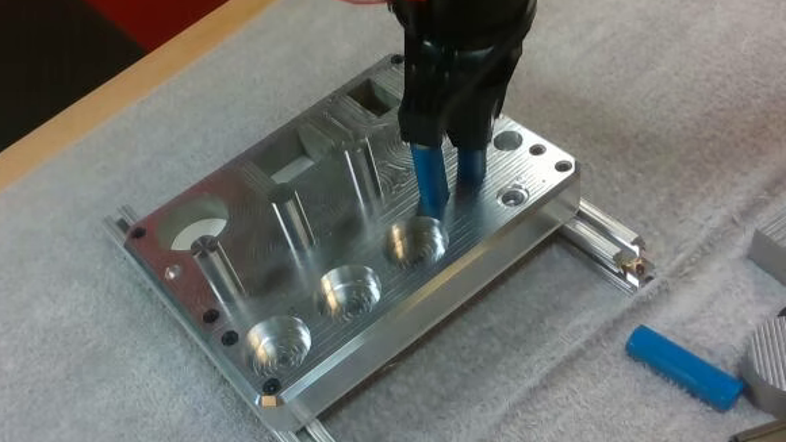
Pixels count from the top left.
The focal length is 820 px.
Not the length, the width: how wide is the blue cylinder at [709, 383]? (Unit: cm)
1.8 centimeters
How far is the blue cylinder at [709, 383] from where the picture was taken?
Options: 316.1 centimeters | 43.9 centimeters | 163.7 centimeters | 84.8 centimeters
43.9 centimeters
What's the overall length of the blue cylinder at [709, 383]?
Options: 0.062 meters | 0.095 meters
0.062 meters
